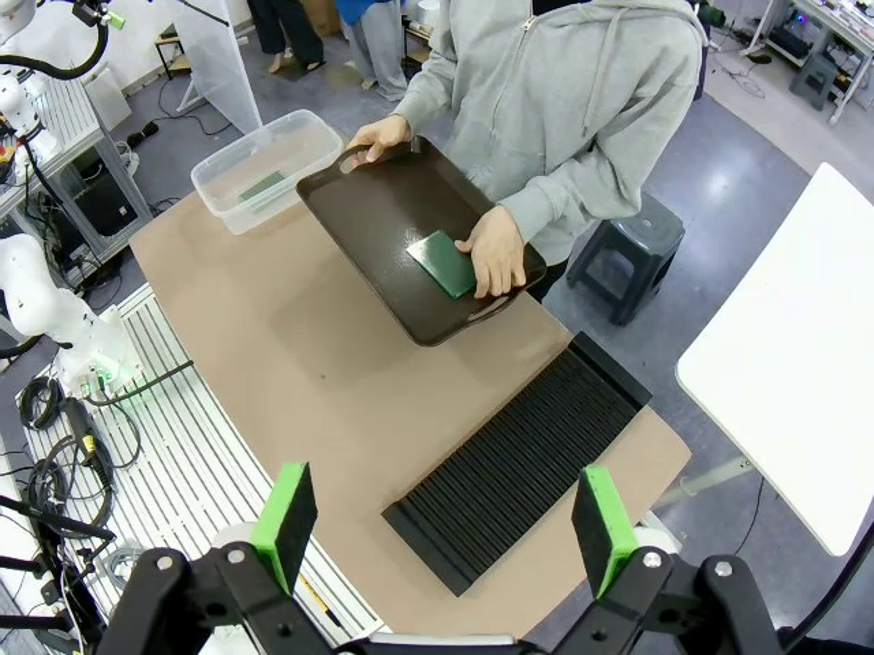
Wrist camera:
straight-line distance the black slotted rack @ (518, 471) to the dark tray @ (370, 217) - 496 mm
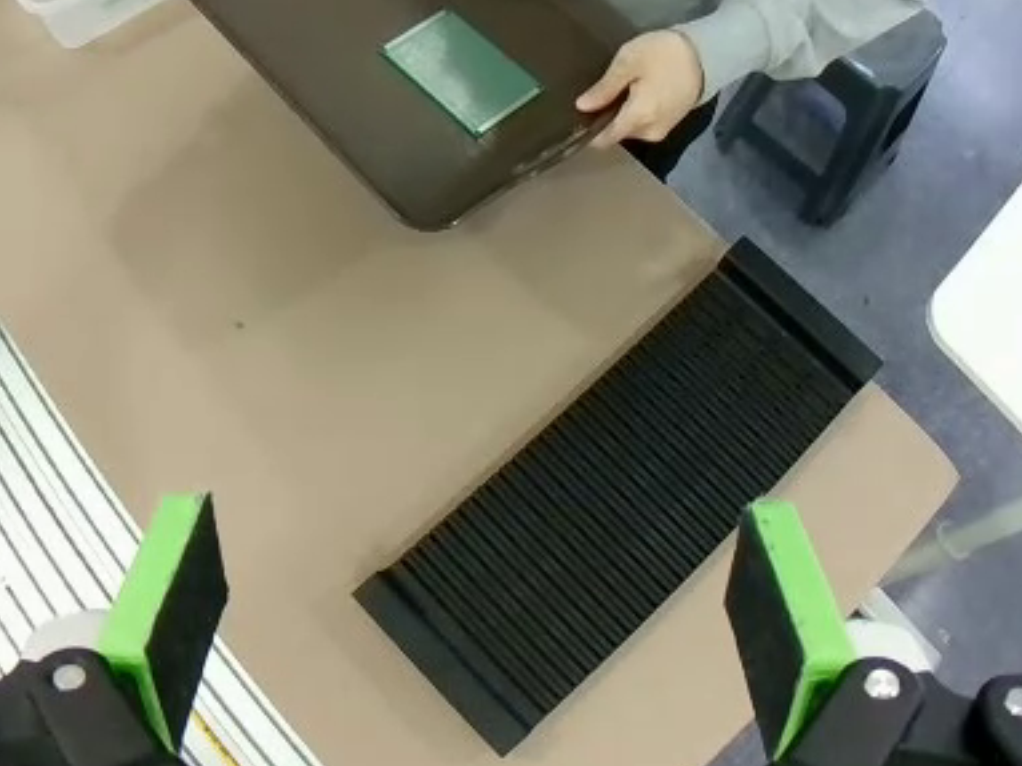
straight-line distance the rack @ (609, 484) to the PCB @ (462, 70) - 370 mm
